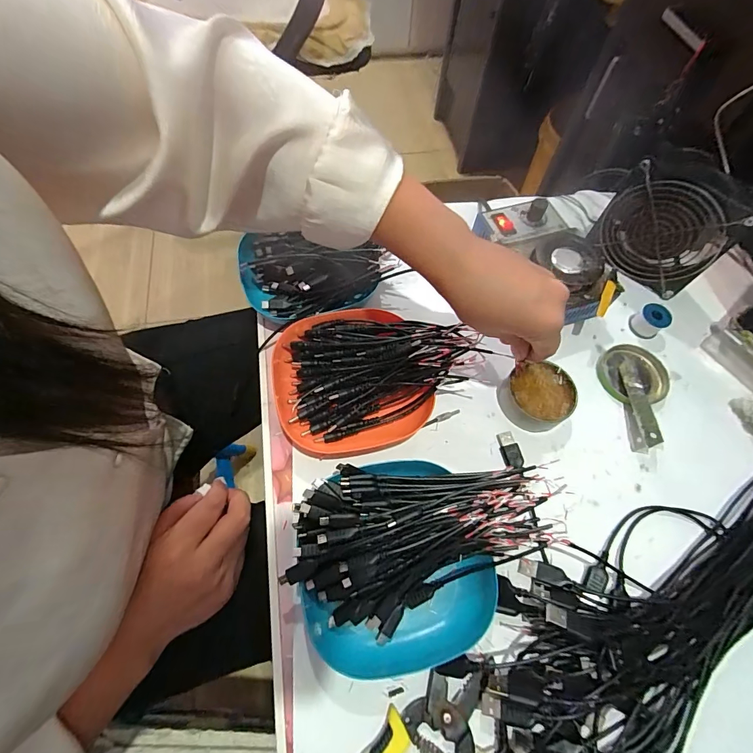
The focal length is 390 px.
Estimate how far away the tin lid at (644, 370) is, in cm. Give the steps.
Endpoints: (596, 375), (668, 375)
Real span ≈ 7.4 cm
Span in the image = 668 - 596 = 72 px
Depth = focal length · real span / span in the image = 390 · 7.4 / 72 = 40.1 cm
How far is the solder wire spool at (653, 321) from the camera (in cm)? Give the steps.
Endpoints: (633, 334), (667, 308)
Real span ≈ 4.6 cm
Span in the image = √((667 - 633)² + (334 - 308)²) = 43 px
Depth = focal length · real span / span in the image = 390 · 4.6 / 43 = 41.7 cm
